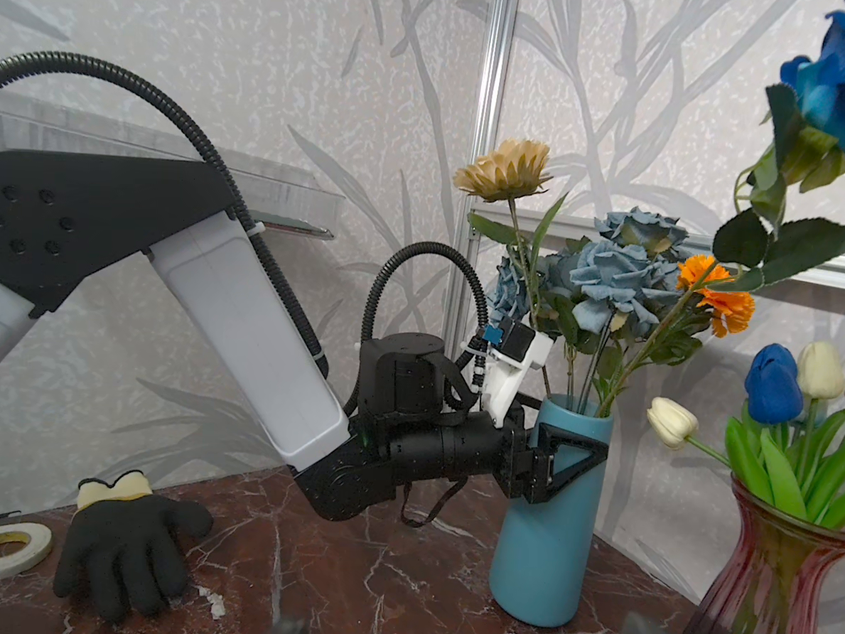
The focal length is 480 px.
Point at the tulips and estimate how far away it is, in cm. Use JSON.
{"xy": [821, 369], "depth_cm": 37.7}
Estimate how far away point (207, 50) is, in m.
0.581
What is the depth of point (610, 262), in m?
0.388
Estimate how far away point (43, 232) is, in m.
0.237
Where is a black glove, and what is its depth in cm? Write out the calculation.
Pixel: (128, 554)
Opposite edges: (69, 526), (188, 572)
Apparent size = √((188 − 69)² + (572 − 526)²) = 128 px
Real size ≈ 12.8 cm
Distance from the camera = focal length × real size ÷ apparent size = 480 × 12.8 ÷ 128 = 48.0 cm
